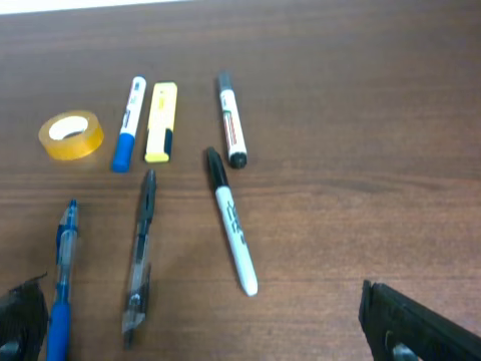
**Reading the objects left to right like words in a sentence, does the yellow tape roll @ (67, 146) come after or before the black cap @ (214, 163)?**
before

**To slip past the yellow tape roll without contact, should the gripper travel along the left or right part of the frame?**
right

